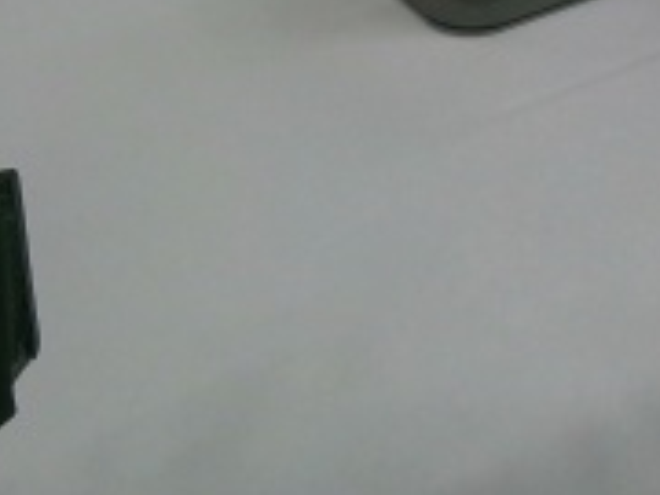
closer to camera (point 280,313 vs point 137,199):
point 280,313
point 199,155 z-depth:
24.2cm
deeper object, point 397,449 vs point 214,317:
point 214,317
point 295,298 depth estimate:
20.1cm
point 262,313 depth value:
19.9cm
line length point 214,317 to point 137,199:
5.2cm
